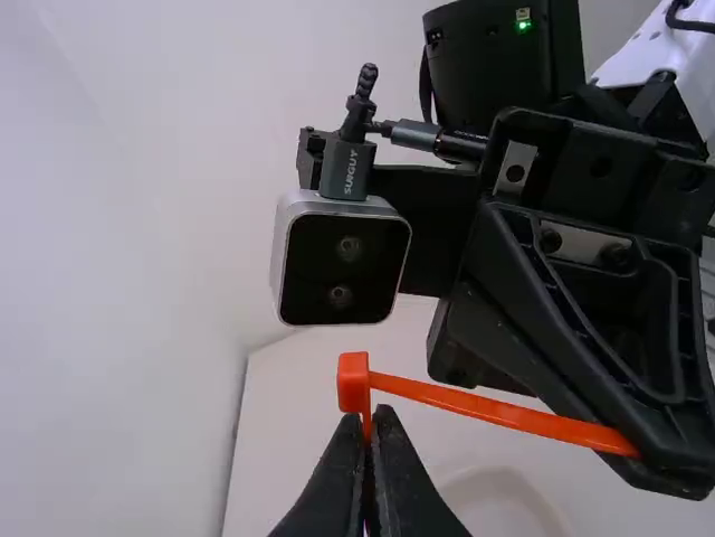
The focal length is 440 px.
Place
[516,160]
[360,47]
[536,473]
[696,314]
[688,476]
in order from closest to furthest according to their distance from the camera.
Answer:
[688,476], [696,314], [516,160], [536,473], [360,47]

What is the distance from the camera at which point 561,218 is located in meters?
0.13

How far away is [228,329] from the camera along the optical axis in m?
0.93

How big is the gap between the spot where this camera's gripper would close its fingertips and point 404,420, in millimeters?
574

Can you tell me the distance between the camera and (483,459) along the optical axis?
1.750ft

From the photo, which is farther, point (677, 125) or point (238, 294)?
point (238, 294)

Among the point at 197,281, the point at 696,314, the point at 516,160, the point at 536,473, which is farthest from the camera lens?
the point at 197,281

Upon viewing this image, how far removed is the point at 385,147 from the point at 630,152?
73.8 centimetres

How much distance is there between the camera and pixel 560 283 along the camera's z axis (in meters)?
0.11

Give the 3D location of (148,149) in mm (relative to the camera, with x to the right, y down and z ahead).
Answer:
(-393, -221, 777)

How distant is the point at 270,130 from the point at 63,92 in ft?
1.08

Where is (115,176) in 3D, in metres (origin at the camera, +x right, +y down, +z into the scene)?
(-0.433, -0.166, 0.744)

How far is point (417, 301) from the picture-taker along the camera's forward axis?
3.013 ft

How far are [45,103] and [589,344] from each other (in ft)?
2.60

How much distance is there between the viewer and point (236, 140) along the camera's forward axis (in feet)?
2.61

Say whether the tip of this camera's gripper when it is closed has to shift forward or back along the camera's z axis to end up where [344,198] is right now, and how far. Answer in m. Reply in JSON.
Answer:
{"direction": "forward", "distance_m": 0.046}

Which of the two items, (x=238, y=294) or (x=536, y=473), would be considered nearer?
(x=536, y=473)

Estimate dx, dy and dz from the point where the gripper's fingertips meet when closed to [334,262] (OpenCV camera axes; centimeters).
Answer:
(-1.1, -3.8, 4.5)

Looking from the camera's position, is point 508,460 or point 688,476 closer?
point 688,476

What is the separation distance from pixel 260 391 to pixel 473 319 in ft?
2.54

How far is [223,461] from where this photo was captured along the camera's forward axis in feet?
2.28

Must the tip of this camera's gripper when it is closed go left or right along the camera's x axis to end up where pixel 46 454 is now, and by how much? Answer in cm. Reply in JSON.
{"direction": "left", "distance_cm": 29.7}

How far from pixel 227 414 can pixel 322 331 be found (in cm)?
26.4

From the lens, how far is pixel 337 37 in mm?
755

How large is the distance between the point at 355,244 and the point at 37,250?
1.702ft

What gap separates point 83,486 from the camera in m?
0.42

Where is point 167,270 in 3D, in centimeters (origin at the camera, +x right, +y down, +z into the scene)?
(-36.1, -0.5, 78.5)
